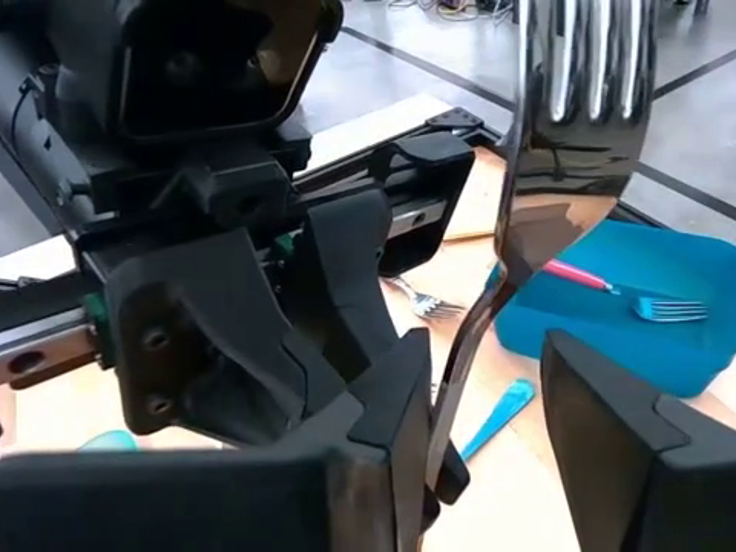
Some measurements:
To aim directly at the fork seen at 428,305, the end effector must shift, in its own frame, down.
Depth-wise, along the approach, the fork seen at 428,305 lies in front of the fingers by 13 inches.
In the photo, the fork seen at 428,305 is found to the left of the gripper.
